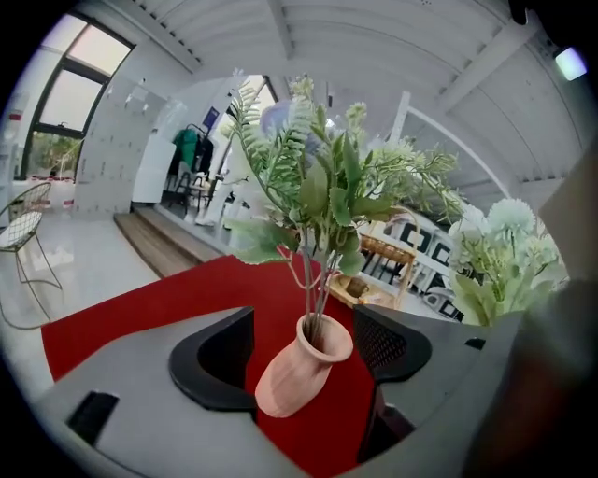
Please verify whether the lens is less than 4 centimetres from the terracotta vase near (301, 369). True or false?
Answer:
false
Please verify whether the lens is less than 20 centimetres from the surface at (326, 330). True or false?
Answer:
true
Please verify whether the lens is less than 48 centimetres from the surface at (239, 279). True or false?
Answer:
true
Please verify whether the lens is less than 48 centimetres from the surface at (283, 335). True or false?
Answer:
true
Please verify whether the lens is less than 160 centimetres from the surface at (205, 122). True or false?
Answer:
false
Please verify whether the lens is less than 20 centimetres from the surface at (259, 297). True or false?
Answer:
false
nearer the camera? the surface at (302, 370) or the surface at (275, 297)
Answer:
the surface at (302, 370)
